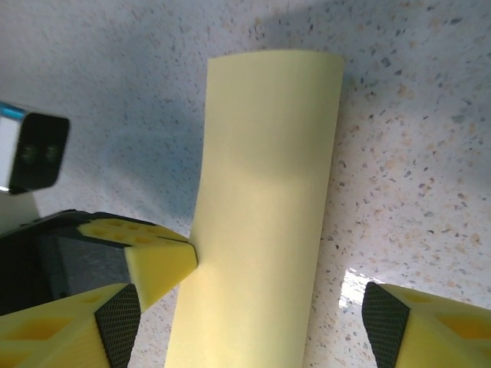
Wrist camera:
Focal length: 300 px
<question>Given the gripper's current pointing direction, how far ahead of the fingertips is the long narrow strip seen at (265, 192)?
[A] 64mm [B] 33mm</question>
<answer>A</answer>
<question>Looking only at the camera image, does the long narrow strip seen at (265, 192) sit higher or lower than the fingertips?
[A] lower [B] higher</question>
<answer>B</answer>
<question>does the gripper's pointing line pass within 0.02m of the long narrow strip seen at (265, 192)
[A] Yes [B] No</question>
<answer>A</answer>
